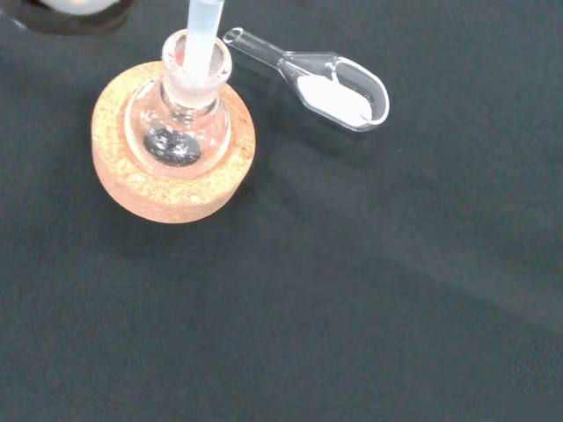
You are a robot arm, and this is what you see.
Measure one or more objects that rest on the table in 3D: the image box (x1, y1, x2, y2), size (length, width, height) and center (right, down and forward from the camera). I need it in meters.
- glass weighing scoop: [223, 28, 390, 132]; [0.104, 0.031, 0.025]; [0.015, -0.077, 0.319] m

